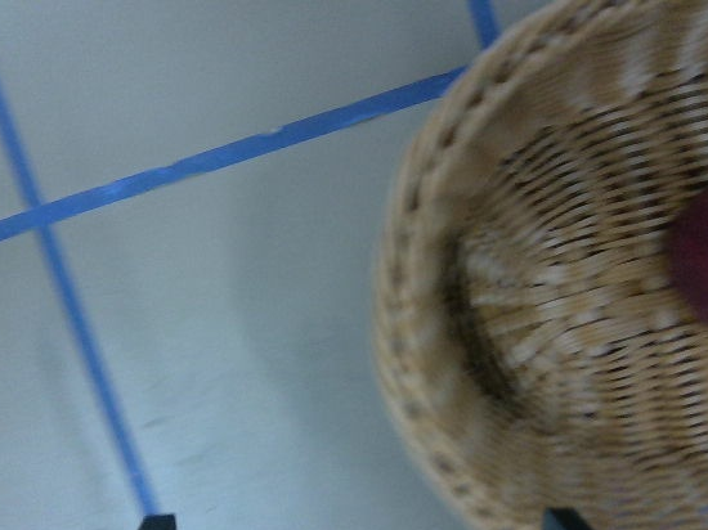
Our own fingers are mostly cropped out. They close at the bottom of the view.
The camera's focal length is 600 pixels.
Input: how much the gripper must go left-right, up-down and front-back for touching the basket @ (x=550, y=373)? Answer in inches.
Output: right by 3.9 inches, up by 0.6 inches, forward by 4.7 inches
